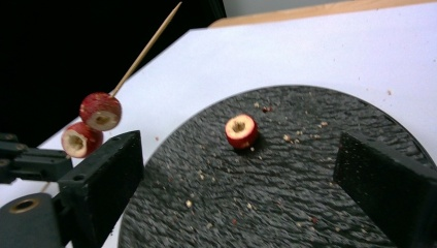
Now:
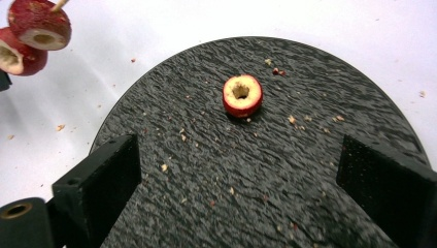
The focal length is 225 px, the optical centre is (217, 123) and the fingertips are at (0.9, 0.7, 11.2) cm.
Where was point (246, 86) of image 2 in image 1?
[242, 122]
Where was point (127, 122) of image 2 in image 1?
[155, 176]
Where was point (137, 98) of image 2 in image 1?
[162, 157]
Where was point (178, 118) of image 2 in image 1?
[195, 163]
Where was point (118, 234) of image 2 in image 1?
out of view
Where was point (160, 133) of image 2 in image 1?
[182, 179]
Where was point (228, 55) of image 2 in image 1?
[226, 110]
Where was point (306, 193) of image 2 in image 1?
[315, 189]
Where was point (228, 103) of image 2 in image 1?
[230, 137]
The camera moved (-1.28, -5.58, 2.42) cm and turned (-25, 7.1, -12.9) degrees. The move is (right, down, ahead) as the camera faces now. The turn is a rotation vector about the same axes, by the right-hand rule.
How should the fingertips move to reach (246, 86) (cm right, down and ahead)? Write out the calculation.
Same point in image 1: (242, 122)
Lens distortion: small
With the camera's turn undone = (242, 122) rotated by (25, -7.1, 12.9) degrees = (226, 21)
Disparity in y = 21 − 86 = -65 px
Pixels from centre = 21 − 123 = -102 px
Depth = (focal length × move down − pixels from centre × move ahead) / disparity = (225 × (-5.58) − (-102) × 2.42) / (-65) = (-1255.5 − (-246.84)) / (-65) = -1008.66 / (-65) = 15.5 cm
Right of the camera = (x − centre x) × depth / focal length = (246 − 217) × 15.5 / 225 = 2.0 cm
Down from the camera = (y − centre y) × depth / focal length = (86 − 123) × 15.5 / 225 = -2.5 cm
From the fingertips = (right, down, depth) − fingertips = (2.0, -2.5, 15.5) − (0.9, 0.7, 11.2) = (1.1, -3.2, 4.3) cm
Would the fingertips close on that exact spot? no
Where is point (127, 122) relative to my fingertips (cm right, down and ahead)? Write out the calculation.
Same point in image 1: (155, 176)
Lens distortion: small
With the camera's turn undone = (155, 176) rotated by (25, -7.1, 12.9) degrees = (123, 58)
Disparity in y = 58 − 122 = -64 px
Pixels from centre = 58 − 123 = -65 px
Depth = (focal length × move down − pixels from centre × move ahead) / disparity = (225 × (-5.58) − (-65) × 2.42) / (-64) = (-1255.5 − (-157.3)) / (-64) = -1098.2 / (-64) = 17.2 cm
Right of the camera = (x − centre x) × depth / focal length = (127 − 217) × 17.2 / 225 = -6.9 cm
Down from the camera = (y − centre y) × depth / focal length = (122 − 123) × 17.2 / 225 = -0.1 cm
From the fingertips = (right, down, depth) − fingertips = (-6.9, -0.1, 17.2) − (0.9, 0.7, 11.2) = (-7.8, -0.8, 6.0) cm
Would the fingertips close on that exact spot? no
